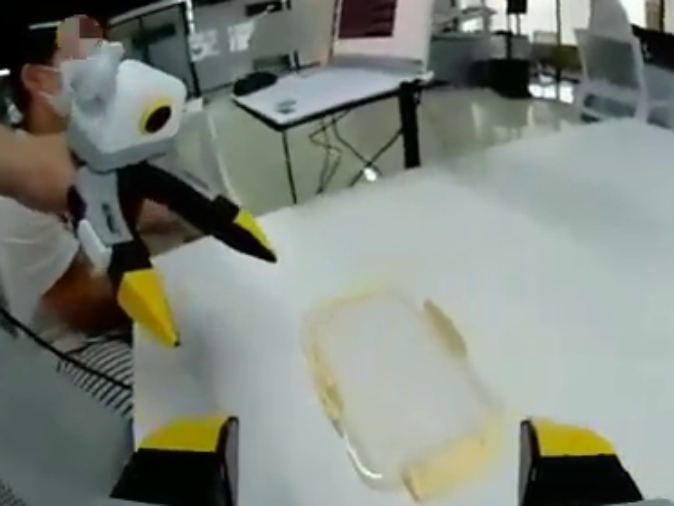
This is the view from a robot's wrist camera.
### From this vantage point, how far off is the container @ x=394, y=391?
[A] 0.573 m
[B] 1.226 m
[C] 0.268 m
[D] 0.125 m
C

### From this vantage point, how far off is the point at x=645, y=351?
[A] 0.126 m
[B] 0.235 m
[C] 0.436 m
B

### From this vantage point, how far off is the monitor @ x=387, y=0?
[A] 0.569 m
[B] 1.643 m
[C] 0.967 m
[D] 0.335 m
A

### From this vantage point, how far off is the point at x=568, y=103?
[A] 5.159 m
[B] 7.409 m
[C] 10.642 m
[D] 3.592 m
D

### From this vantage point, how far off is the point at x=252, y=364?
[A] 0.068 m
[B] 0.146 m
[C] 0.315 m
C

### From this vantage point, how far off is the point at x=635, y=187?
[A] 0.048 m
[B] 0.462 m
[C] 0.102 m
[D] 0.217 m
B

